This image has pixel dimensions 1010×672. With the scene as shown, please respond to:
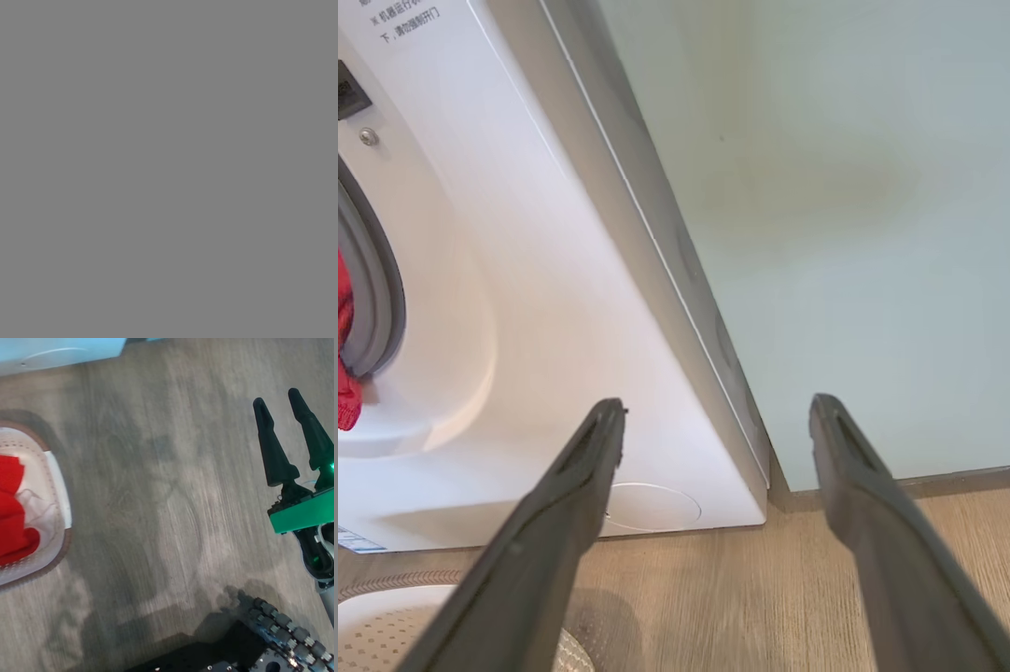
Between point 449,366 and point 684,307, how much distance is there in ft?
0.656

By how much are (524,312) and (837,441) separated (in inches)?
9.61

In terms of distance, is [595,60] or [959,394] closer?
[595,60]

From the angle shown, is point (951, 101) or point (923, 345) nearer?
point (951, 101)

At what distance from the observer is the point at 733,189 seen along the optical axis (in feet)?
0.725

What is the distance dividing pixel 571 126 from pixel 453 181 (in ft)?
0.220

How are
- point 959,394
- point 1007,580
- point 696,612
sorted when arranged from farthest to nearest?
point 696,612 → point 1007,580 → point 959,394

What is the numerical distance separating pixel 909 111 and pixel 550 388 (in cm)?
27.8

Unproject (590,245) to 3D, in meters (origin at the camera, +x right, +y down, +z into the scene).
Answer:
(-0.044, -0.048, 0.248)

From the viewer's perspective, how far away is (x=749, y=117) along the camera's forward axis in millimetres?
197

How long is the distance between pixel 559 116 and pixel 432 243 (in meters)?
0.128

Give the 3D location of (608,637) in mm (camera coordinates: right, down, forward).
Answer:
(-68, 319, 477)

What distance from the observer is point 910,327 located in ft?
0.877

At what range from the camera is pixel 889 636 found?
0.058 m

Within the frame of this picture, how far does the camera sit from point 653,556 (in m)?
0.520

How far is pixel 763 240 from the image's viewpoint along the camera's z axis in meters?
0.238

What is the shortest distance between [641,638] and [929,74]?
526 millimetres

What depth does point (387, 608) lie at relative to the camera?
45.5 cm

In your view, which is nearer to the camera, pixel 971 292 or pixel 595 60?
pixel 595 60

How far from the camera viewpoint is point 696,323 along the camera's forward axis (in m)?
0.292

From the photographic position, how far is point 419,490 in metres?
0.487

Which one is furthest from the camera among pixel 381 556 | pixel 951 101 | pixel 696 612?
pixel 381 556

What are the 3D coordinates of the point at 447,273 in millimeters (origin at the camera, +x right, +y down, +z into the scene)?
(-142, -39, 298)
